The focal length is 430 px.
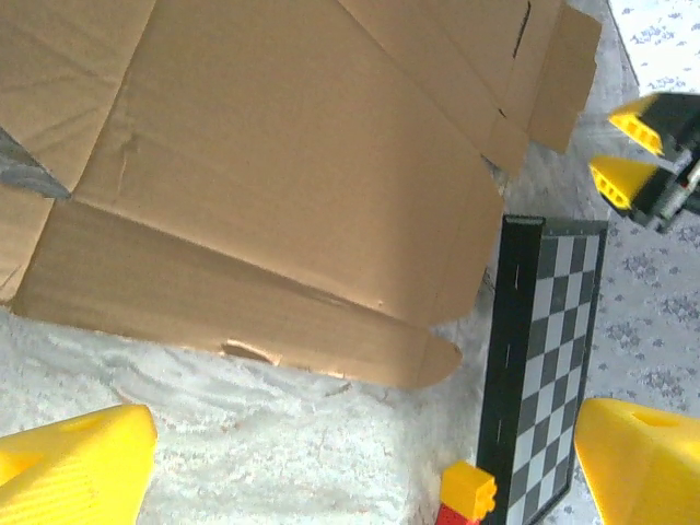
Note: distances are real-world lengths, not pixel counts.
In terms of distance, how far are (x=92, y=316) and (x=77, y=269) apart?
0.072 ft

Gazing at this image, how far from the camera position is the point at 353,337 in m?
0.300

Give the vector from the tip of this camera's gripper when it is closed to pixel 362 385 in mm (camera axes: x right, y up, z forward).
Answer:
(4, -54, 221)

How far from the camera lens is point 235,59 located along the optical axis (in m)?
0.214

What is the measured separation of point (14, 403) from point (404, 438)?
274 mm

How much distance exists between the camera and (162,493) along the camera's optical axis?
21.9cm

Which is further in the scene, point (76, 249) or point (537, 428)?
point (537, 428)

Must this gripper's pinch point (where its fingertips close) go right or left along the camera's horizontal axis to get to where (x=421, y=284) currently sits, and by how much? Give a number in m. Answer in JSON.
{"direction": "right", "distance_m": 0.052}

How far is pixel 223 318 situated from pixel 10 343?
0.297 ft

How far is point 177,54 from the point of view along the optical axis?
0.195m

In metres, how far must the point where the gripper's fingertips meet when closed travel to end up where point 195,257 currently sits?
0.151

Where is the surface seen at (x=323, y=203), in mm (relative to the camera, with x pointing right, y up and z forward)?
(-20, 36, 265)

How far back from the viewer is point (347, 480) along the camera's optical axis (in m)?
0.317

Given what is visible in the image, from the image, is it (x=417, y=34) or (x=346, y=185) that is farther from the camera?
(x=417, y=34)

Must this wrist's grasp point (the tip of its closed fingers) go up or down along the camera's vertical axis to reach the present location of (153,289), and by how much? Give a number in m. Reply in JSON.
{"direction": "up", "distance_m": 0.023}

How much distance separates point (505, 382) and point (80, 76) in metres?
0.414

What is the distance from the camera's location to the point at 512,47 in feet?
1.282

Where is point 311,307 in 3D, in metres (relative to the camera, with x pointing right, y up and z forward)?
(-0.028, -0.028, 0.270)

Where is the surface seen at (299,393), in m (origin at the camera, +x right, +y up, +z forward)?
(-0.036, -0.083, 0.273)

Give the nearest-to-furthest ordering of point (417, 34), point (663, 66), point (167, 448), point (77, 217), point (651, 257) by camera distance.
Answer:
point (77, 217) < point (167, 448) < point (417, 34) < point (663, 66) < point (651, 257)

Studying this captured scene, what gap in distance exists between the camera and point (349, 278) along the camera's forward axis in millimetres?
289

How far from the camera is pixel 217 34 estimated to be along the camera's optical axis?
0.206m

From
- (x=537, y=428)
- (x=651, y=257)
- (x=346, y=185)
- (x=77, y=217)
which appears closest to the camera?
(x=77, y=217)

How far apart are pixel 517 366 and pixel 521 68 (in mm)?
287

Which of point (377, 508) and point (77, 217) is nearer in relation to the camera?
point (77, 217)

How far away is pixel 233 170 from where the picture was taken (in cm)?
22.1

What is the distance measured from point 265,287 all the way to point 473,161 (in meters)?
0.223
